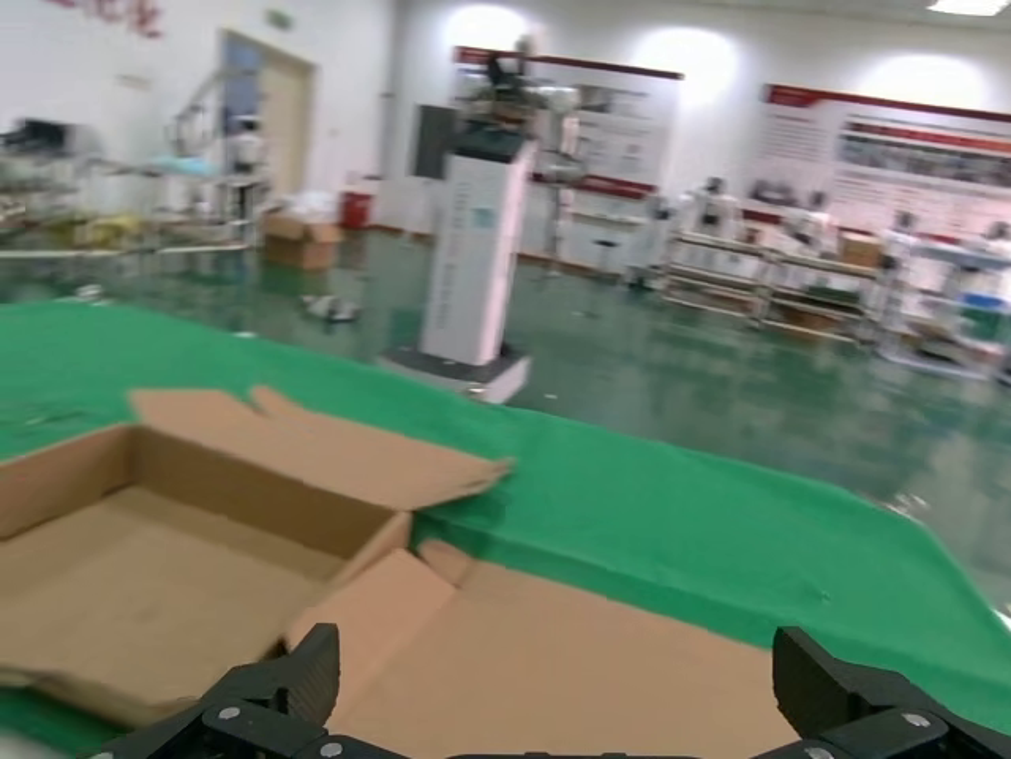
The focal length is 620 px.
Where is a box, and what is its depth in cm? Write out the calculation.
Position in the image: (296, 244)
Opposite edges: (264, 235), (335, 250)
Span in the image = sqrt((335 - 264)^2 + (250 - 235)^2) = 73 px
True span: about 61.2 cm
Distance from the camera = focal length * true span / span in the image = 620 * 61.2 / 73 = 519.8 cm
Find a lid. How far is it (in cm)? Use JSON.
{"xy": [370, 465], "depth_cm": 57.1}
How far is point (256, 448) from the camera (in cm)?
54.5
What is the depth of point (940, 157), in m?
5.630
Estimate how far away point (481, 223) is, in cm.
256.8
